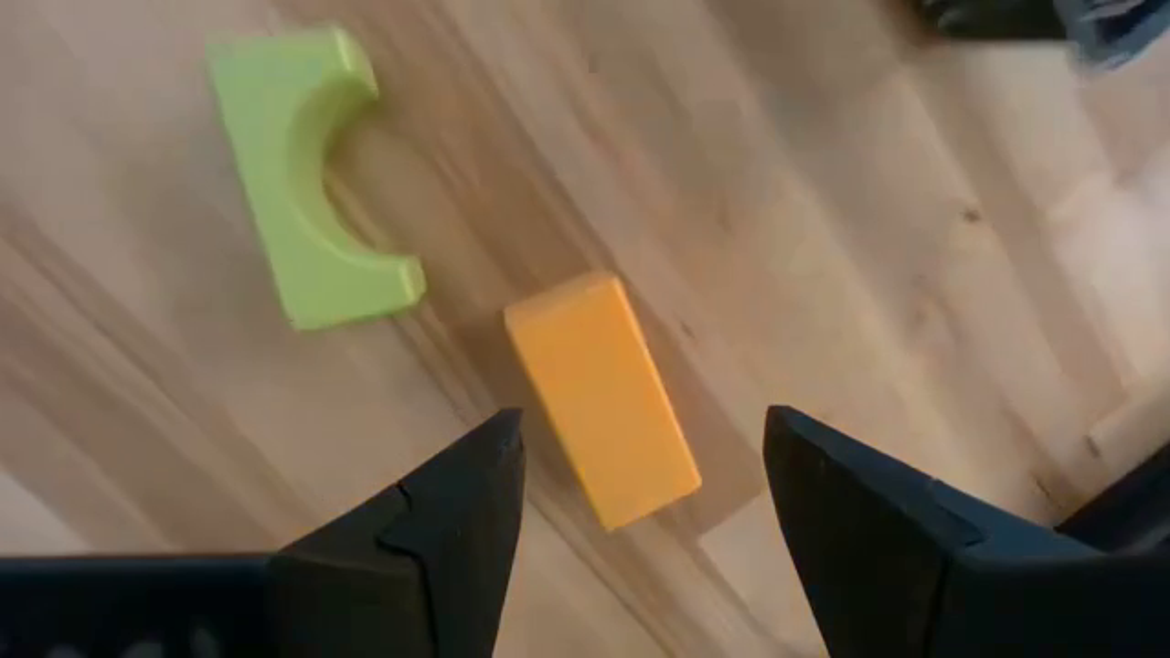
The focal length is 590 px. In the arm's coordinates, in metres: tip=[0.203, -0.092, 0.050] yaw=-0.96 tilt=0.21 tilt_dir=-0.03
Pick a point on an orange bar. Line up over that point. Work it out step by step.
Orange bar: pixel (600, 397)
Where the gripper would land: (624, 384)
Offset right in the picture ~ -0.005 m
Offset up in the picture ~ -0.002 m
Picture right, in the arm's axes = (cos(yaw), sin(yaw)) = (cos(-0.96), sin(-0.96)) = (0.574, -0.819)
Picture up, in the arm's axes = (-sin(yaw), cos(yaw)) = (0.819, 0.574)
Move = offset right * picture right + offset up * picture up = -0.005 * (0.574, -0.819) + (-0.002) * (0.819, 0.574) = (-0.005, 0.003) m
Target = tip + move = (0.203, -0.092) + (-0.005, 0.003) = (0.198, -0.089) m
Distance to move = sqrt((-0.005)**2 + 0.003**2) = 0.006 m
Lined up to begin with (within 0.02 m)? 0.006 < 0.02, so yes
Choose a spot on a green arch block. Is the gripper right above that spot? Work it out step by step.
Green arch block: pixel (313, 180)
Where the gripper would land: (624, 384)
Offset right in the picture ~ -0.069 m
Offset up in the picture ~ 0.047 m
Picture right, in the arm's axes = (cos(yaw), sin(yaw)) = (cos(-0.96), sin(-0.96)) = (0.574, -0.819)
Picture up, in the arm's axes = (-sin(yaw), cos(yaw)) = (0.819, 0.574)
Move = offset right * picture right + offset up * picture up = -0.069 * (0.574, -0.819) + 0.047 * (0.819, 0.574) = (-0.001, 0.083) m
Target = tip + move = (0.203, -0.092) + (-0.001, 0.083) = (0.202, -0.009) m
Distance to move = sqrt((-0.001)**2 + 0.083**2) = 0.083 m
Lined up (within 0.02 m)? 0.083 >= 0.02, so no
